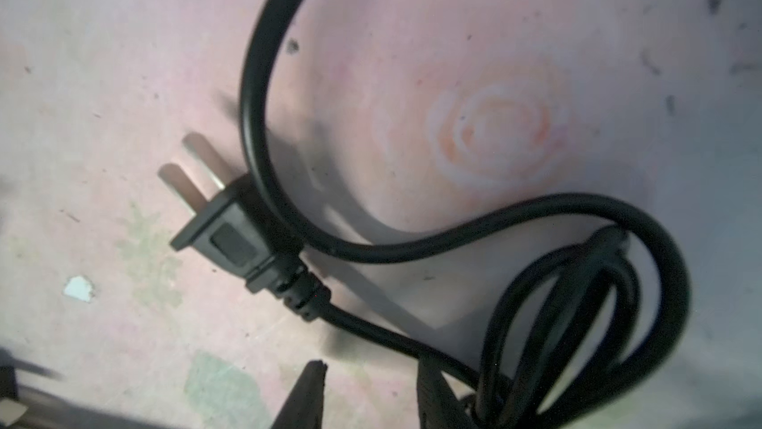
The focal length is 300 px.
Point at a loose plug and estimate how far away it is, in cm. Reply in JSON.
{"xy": [229, 239], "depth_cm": 7.3}
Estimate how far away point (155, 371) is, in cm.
11.3
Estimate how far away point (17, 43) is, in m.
0.083
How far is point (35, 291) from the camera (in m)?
0.107
